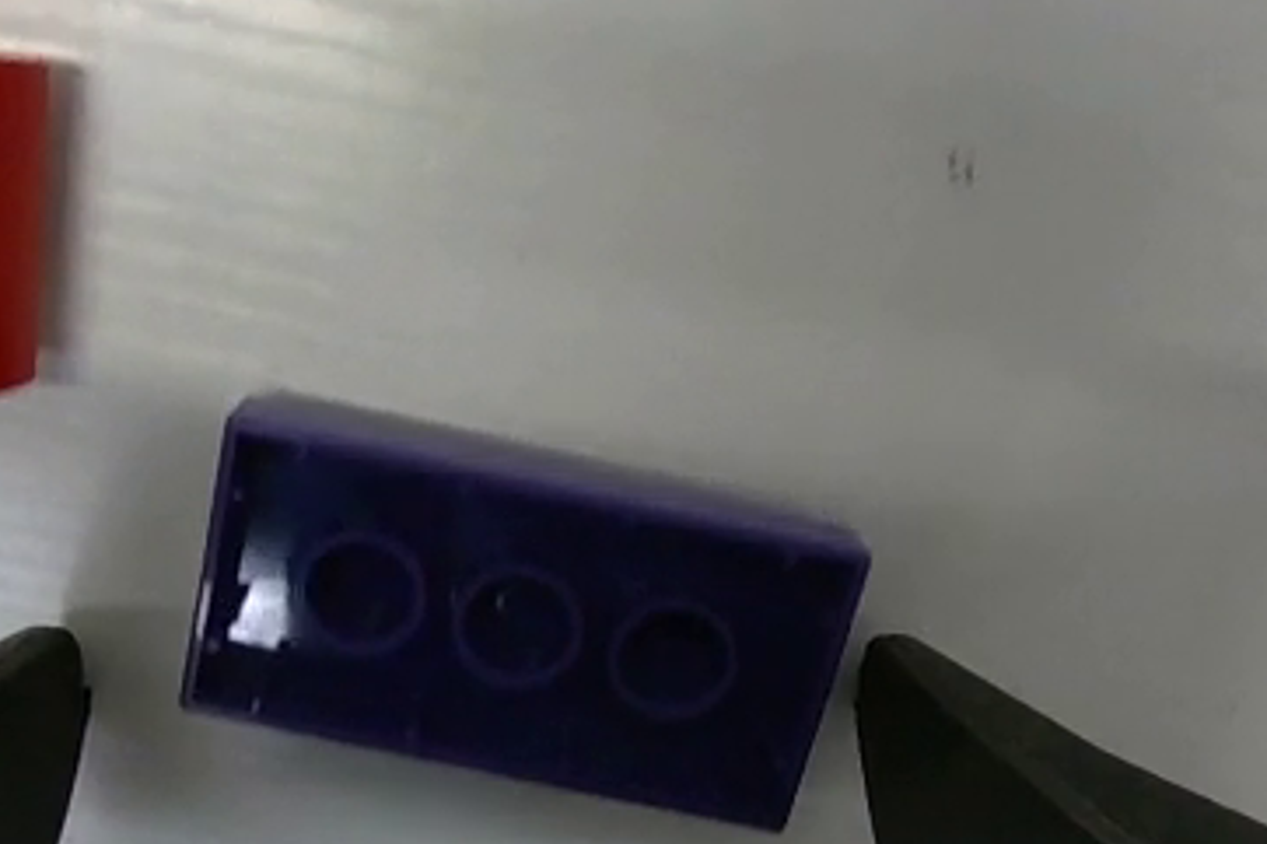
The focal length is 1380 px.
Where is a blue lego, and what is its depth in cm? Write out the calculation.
Position in the image: (428, 590)
Endpoints: (207, 543), (832, 682)
Span in pixels = √((832 - 207)² + (682 - 543)²) = 640 px
Physical span ≈ 6.4 cm
Distance from the camera = focal length · physical span / span in pixels = 1380 · 6.4 / 640 = 13.8 cm
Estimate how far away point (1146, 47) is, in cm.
12.8
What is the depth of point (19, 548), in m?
0.146
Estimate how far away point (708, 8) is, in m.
0.128
